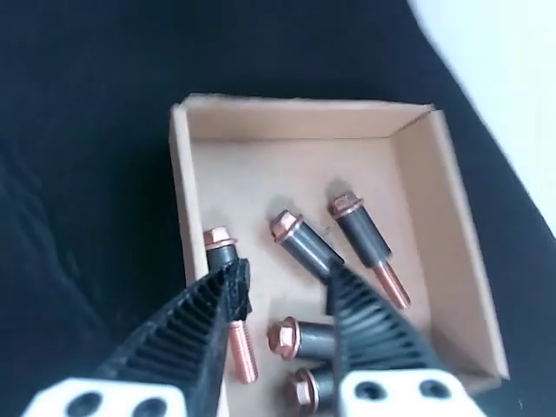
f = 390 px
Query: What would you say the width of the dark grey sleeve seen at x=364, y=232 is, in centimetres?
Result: 1.9 cm
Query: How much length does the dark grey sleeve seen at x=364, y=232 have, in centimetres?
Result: 3.6 cm
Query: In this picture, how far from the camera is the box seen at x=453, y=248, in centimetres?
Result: 24.0 cm
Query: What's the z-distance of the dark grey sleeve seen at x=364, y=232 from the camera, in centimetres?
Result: 24.1 cm
